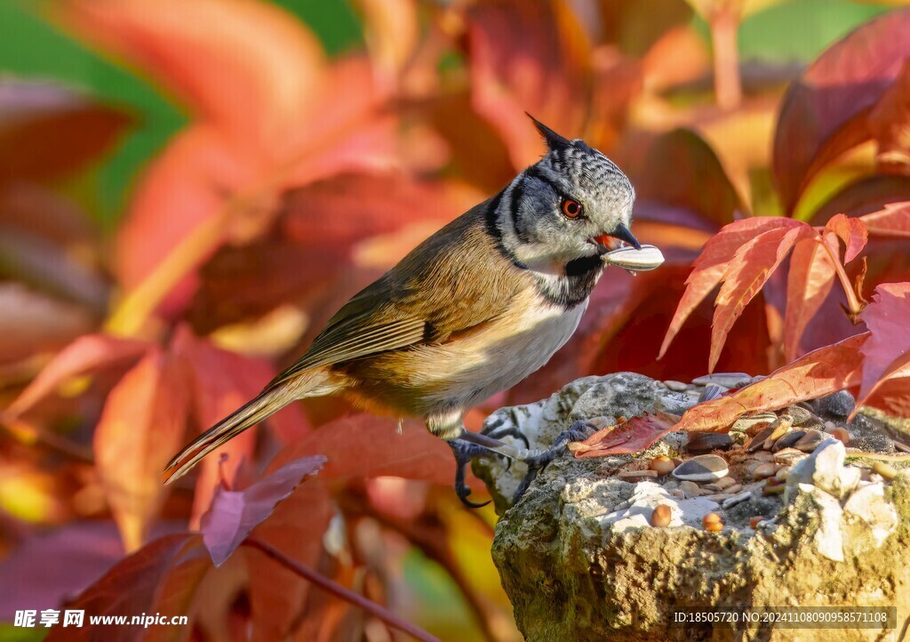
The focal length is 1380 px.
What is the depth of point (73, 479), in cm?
32.7
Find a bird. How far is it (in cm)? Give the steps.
Position in the image: (463, 310)
Edge pixels: (168, 482), (631, 187)
Size in the image = sqrt((631 - 168)**2 + (482 - 187)**2) = 549 px
Physical size ~ 12.5 cm
Distance = focal length * physical size / size in the image = 1380 * 12.5 / 549 = 31.4 cm
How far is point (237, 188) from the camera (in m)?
0.33
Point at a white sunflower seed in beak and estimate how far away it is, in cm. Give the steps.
Position in the image: (635, 258)
Edge pixels: (602, 257), (662, 259)
Size in the image = sqrt((662 - 602)**2 + (259 - 257)**2) = 60 px
Physical size ~ 1.2 cm
Distance = focal length * physical size / size in the image = 1380 * 1.2 / 60 = 27.6 cm
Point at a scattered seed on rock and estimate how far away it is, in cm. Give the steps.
Position in the image: (724, 380)
Edge pixels: (691, 380), (751, 379)
Size in the image = sqrt((751 - 691)**2 + (380 - 379)**2) = 60 px
Physical size ~ 1.2 cm
Distance = focal length * physical size / size in the image = 1380 * 1.2 / 60 = 27.6 cm
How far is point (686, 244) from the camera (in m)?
0.32
